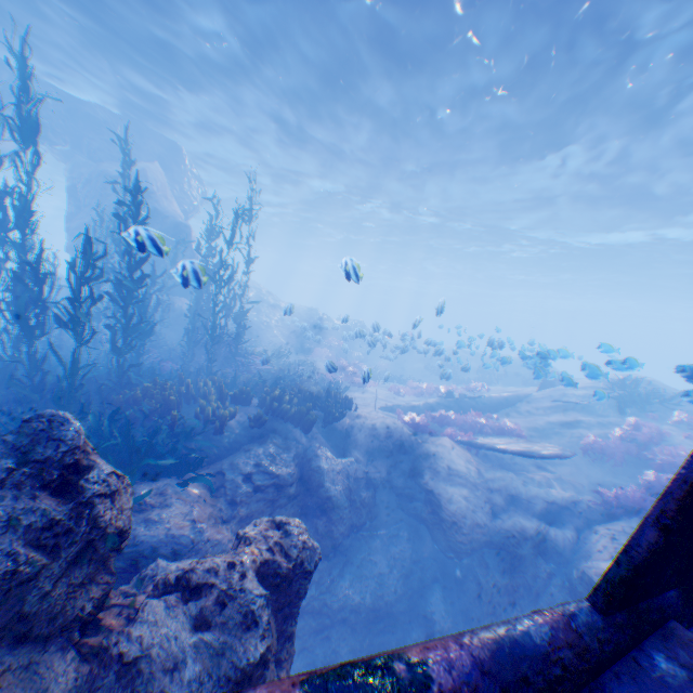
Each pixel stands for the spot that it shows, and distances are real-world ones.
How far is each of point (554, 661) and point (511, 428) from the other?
42.5ft

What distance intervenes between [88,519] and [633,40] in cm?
1598

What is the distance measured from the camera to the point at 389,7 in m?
10.1

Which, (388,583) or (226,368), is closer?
(388,583)

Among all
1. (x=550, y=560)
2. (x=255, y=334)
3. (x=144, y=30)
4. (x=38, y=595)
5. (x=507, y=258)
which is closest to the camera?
(x=38, y=595)

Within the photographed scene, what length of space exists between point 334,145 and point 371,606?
65.7ft

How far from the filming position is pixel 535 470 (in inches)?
466

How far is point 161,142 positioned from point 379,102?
14177 mm

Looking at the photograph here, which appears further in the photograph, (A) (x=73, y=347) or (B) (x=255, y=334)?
(B) (x=255, y=334)

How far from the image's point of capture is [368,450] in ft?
34.9

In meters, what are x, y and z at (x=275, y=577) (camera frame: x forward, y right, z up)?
(3.36, -0.69, -2.24)

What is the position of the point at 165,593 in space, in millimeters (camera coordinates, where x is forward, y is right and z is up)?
(2969, -1554, -2120)

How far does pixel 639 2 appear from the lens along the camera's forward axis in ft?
28.9

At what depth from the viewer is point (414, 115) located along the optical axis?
14.9 metres

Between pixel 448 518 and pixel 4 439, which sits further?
pixel 448 518

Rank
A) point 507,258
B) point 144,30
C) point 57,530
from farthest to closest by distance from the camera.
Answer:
point 507,258 → point 144,30 → point 57,530

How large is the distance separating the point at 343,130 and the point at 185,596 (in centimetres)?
1894

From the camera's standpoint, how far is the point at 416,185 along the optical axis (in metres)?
21.9

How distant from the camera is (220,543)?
5.49m

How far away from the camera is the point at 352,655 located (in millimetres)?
9039

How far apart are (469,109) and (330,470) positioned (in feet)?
48.2

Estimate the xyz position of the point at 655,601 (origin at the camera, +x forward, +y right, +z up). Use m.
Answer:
(1.87, 1.67, -1.37)

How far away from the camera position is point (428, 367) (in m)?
27.5
